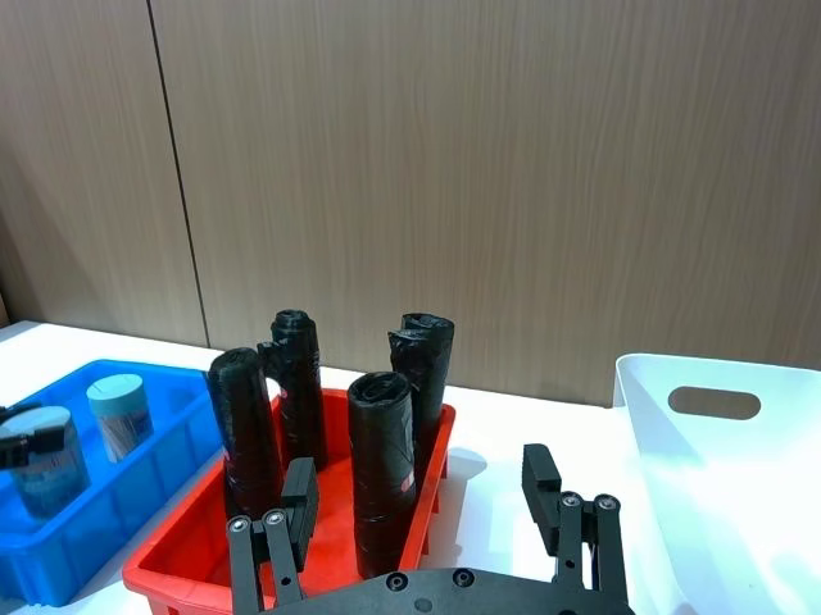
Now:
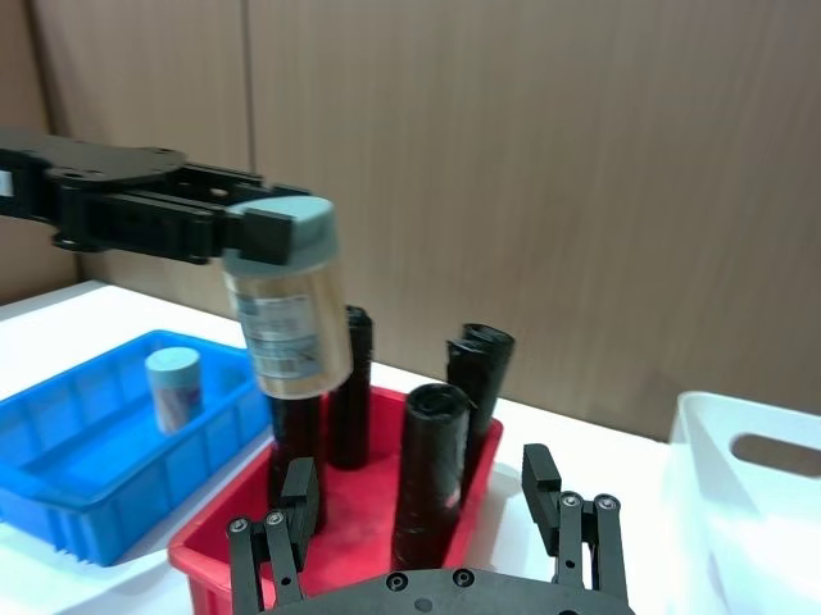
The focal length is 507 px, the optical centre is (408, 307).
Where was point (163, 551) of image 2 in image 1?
[120, 580]
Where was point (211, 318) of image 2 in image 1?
[153, 343]
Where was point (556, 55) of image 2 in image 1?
[465, 49]
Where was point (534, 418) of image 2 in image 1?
[485, 400]
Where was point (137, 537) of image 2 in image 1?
[92, 573]
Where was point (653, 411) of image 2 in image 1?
[596, 380]
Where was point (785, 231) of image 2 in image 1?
[692, 195]
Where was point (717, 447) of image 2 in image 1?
[657, 404]
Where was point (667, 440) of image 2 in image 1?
[611, 404]
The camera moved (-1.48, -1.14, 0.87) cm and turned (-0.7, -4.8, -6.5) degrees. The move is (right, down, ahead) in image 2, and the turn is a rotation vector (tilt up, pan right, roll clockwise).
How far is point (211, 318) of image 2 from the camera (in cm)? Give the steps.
In image 1: (153, 343)
Lens distortion: small
Corrected for the turn = (153, 343) rotated by (0.7, 4.8, 6.5) degrees = (202, 310)
Shift in x = 202 - 211 = -9 px, too small to triangulate
Depth: about 79.7 cm
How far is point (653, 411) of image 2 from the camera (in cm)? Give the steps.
In image 1: (596, 380)
Lens distortion: small
Corrected for the turn = (596, 380) rotated by (0.7, 4.8, 6.5) degrees = (636, 400)
Shift in x = 636 - 653 = -17 px
Pixels from centre = 636 - 408 = 228 px
Depth = (focal length * move right - pixels from centre * move ahead) / shift = (507 * (-1.48) - 228 * 0.87) / (-17) = (-750.36 - 198.36) / (-17) = -948.72 / (-17) = 55.8 cm
